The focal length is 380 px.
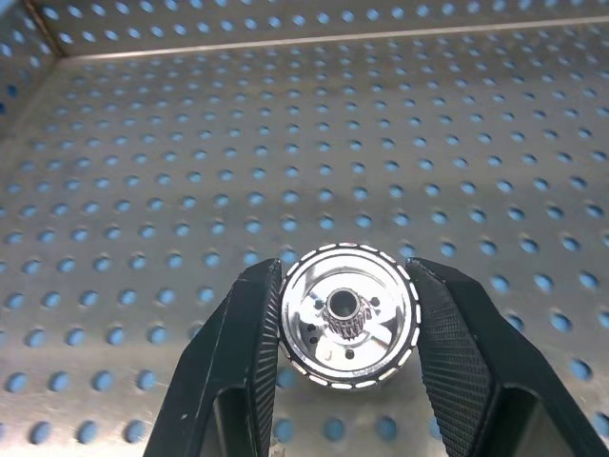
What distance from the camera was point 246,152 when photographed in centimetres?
21.7

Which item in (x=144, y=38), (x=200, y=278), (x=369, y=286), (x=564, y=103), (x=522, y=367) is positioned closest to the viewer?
(x=522, y=367)

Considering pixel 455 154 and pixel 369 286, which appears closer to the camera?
pixel 369 286

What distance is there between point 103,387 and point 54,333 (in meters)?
0.04

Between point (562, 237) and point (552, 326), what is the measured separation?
1.80 inches

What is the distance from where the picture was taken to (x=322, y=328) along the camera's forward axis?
0.311ft

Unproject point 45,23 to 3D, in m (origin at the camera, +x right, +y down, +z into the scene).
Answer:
(-0.180, -0.146, 0.266)

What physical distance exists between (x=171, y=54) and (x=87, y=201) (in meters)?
0.14

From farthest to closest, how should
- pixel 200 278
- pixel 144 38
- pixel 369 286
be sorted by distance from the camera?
pixel 144 38, pixel 200 278, pixel 369 286

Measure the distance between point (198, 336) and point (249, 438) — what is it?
0.02 meters

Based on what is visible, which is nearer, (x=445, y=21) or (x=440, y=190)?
(x=440, y=190)

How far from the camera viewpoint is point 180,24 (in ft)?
0.90

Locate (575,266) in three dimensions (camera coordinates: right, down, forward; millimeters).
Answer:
(120, 16, 161)

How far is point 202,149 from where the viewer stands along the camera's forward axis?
221 millimetres

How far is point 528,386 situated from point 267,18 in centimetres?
28.0

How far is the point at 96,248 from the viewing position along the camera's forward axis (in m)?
0.19

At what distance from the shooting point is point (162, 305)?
0.17 meters

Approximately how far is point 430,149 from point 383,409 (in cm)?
13.7

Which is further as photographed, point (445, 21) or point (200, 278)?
point (445, 21)

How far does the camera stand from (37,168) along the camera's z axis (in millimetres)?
221

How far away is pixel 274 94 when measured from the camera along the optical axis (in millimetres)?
242

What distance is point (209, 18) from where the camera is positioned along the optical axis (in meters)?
0.27

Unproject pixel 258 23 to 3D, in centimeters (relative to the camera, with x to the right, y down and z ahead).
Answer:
(-2.9, -14.9, 27.2)
